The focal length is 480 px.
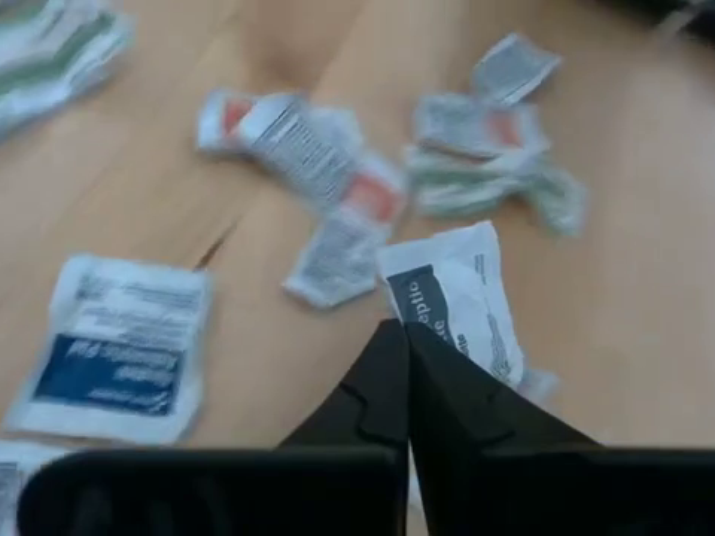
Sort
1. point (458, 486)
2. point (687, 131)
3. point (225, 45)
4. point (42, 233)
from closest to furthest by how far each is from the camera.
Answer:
1. point (458, 486)
2. point (42, 233)
3. point (225, 45)
4. point (687, 131)

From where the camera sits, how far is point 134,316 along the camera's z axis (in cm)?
13.8

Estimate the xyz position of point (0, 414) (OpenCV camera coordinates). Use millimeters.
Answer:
(-92, 38, 121)

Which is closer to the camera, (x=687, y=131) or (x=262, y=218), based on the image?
(x=262, y=218)

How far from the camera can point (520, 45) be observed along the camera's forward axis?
0.247m

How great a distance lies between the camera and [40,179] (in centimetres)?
14.8

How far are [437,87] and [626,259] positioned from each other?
113mm

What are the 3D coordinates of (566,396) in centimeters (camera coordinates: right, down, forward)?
(7.5, 4.6, 17.5)

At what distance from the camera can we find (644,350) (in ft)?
0.638

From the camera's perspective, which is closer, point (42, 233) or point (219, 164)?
point (42, 233)

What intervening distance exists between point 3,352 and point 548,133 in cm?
22.8

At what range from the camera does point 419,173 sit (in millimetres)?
191

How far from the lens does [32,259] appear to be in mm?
138

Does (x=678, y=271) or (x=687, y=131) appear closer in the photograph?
(x=678, y=271)

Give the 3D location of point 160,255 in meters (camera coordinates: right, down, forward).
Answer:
(-0.062, -0.004, 0.150)

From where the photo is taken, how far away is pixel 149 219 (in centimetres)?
15.3

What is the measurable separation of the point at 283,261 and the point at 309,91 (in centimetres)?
7.7

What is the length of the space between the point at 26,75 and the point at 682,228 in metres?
0.277

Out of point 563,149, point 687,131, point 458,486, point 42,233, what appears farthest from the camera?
point 687,131

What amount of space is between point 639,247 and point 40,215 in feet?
0.765

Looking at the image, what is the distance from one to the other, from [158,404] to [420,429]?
8.2 cm

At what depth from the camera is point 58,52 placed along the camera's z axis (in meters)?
0.160

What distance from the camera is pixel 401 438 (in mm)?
61
